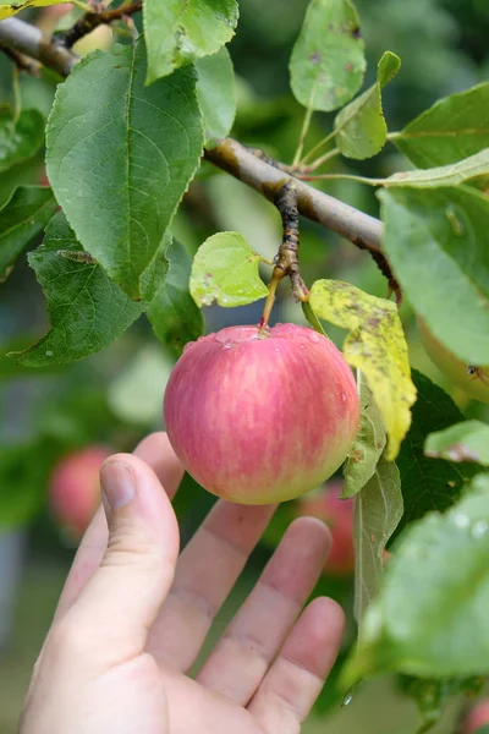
(1) what is distance between the ripe red apple seen at (x=262, y=412) and the green leaf seen at (x=122, y=157)
Solution: About 10.2 centimeters.
(2) Find the depth of the green leaf seen at (x=122, y=157).
Solution: About 41.4 centimeters.
(3) Camera-wise, pixel (x=479, y=531) or pixel (x=67, y=109), which is closer?
Solution: Pixel (x=479, y=531).
(4) Does the ripe red apple seen at (x=262, y=412) fall at a range of less than 23 centimeters from the camera?
Solution: No.
(5) camera to pixel (x=389, y=602) distance pls
Solution: About 31.4 centimeters.
